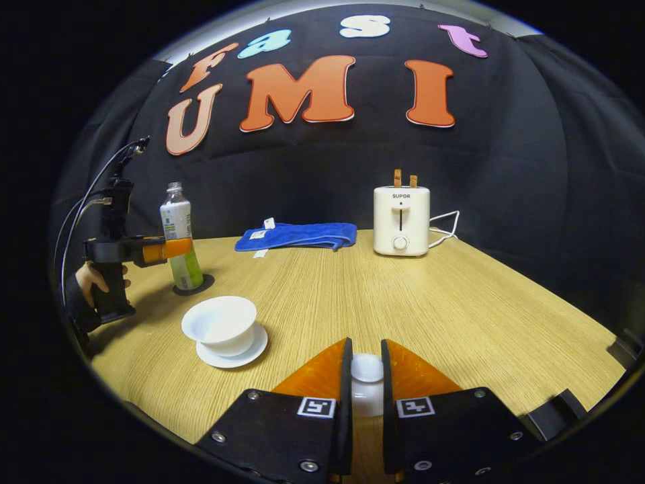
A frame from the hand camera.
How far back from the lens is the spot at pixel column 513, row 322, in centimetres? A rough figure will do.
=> 17 cm.
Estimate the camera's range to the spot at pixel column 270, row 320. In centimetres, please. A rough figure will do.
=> 27 cm.
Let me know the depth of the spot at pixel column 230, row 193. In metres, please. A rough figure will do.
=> 0.75 m.
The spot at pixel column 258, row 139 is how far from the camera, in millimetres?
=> 650 mm.
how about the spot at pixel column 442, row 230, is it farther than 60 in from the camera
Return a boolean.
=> False
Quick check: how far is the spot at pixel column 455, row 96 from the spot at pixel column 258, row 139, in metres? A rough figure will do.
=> 0.69 m.
